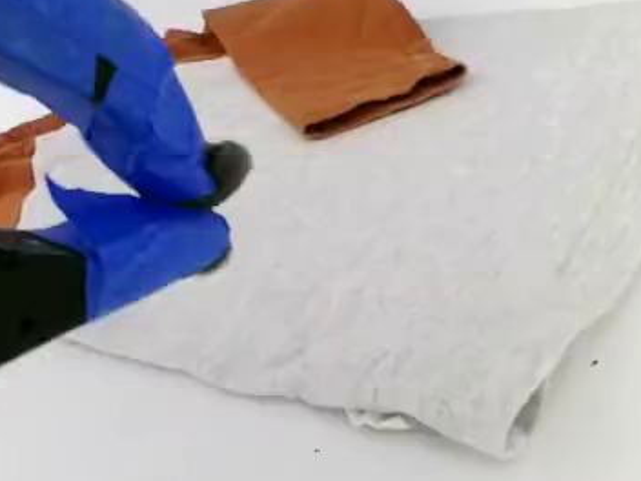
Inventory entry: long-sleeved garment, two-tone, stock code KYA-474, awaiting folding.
distance from camera to the folded sleeve at (337, 50)? 43.9 cm
What's the z-distance of the spot at pixel (370, 90) from the camera? 38.4 cm
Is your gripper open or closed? Slightly open
distance camera the spot at pixel (370, 57) 42.1 cm
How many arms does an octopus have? Eight arms
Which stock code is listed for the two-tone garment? The stock code listed for the garment is KYA-474.
What's the 3D distance the spot at pixel (286, 20) to the folded sleeve at (337, 50)? 4.1 cm
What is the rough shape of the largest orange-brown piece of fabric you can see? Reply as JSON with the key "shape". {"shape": "roughly four-sided"}
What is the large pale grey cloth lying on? The pale grey cloth is lying on a flat white surface.
